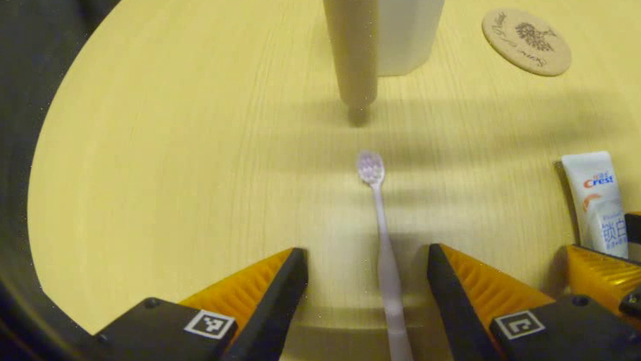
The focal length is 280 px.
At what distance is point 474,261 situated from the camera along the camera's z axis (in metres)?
0.12

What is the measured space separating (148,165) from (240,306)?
16.9 centimetres

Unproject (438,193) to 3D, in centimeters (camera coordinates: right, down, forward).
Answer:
(7.1, 1.0, 15.8)

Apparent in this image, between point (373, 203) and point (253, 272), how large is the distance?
8.4 centimetres

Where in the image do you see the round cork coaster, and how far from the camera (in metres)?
(527, 42), 0.162 metres

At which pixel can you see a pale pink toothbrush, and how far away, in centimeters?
[387, 262], 14.9 centimeters

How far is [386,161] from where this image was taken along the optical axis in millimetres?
169

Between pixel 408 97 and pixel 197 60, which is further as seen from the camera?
pixel 197 60

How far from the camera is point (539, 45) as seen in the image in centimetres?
15.9

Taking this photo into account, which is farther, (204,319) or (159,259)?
(159,259)

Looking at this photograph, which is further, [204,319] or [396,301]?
[396,301]

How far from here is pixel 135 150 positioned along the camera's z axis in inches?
8.36

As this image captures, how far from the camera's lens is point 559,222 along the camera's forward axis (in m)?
0.13

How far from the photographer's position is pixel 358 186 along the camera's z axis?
0.557ft

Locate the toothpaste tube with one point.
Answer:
[598, 203]

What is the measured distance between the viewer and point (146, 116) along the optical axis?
22.2 centimetres

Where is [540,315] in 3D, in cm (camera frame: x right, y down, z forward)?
(7.0, 5.8, 6.1)

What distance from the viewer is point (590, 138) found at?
0.454ft

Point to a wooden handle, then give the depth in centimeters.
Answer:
(350,38), 10.0 centimeters

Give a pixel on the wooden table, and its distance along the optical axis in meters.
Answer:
[173, 168], 0.198 meters

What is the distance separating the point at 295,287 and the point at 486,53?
233mm

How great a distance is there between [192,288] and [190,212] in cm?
6.3
